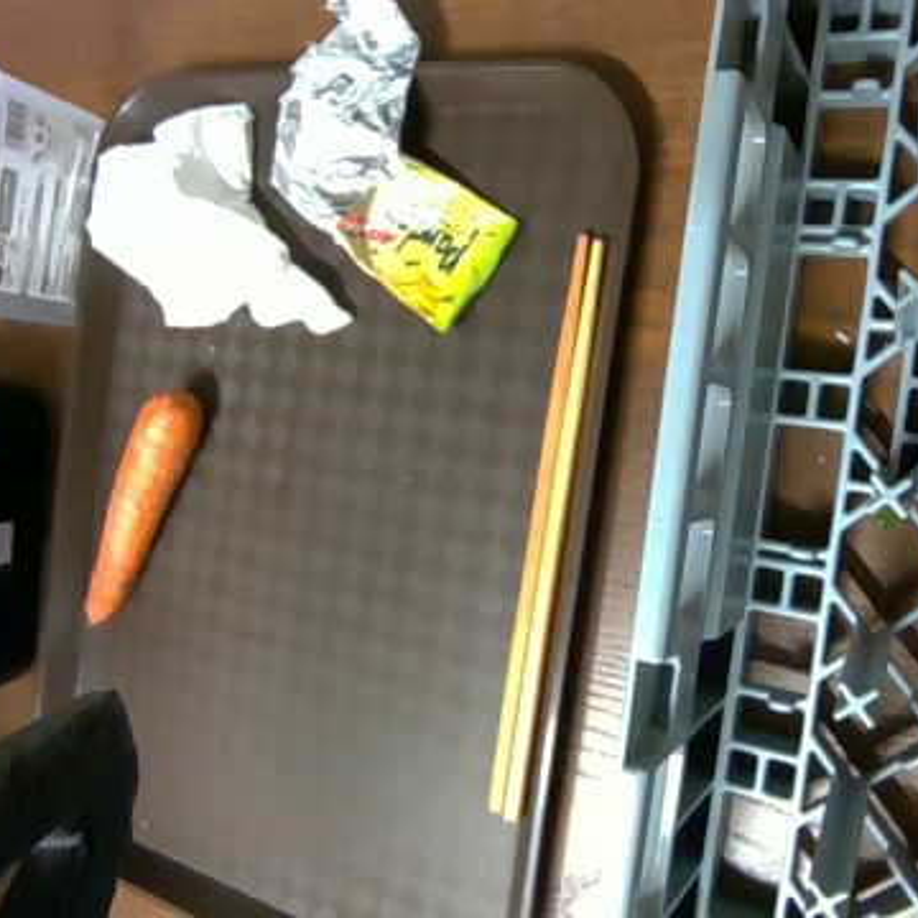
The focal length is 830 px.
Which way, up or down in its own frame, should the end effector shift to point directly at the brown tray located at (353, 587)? down
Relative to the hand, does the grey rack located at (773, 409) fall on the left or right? right
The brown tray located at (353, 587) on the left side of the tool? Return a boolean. true
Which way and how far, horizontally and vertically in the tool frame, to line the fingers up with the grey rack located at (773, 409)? right 0.069 meters / down 0.035 meters
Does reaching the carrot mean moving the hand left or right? left
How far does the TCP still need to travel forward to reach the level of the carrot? around 0.282 meters
